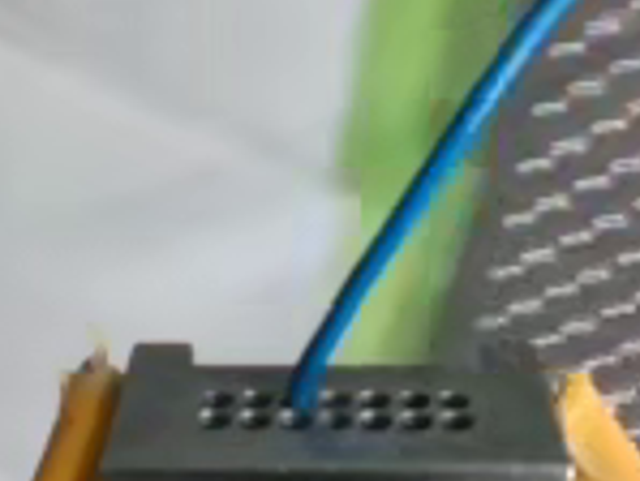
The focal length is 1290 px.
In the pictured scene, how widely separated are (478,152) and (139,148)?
0.141 meters

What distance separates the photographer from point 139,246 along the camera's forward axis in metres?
0.521

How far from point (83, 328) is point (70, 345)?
0.046 feet

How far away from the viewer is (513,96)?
42.3cm

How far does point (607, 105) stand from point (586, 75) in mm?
12

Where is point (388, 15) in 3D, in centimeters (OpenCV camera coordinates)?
(2.3, -7.6, 43.3)

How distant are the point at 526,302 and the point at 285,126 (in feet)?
0.349

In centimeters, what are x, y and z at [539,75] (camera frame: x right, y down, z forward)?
(7.1, -5.3, 41.6)

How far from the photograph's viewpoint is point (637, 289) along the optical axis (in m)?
0.426

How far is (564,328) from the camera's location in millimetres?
443

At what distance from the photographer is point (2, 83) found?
52.5 cm

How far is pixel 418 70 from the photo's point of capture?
0.434 m

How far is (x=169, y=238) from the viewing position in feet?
1.679

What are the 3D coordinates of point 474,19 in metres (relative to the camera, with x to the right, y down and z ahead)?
(0.050, -0.072, 0.419)

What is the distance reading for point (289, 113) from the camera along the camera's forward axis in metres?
0.463

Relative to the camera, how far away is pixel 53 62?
1.666 ft
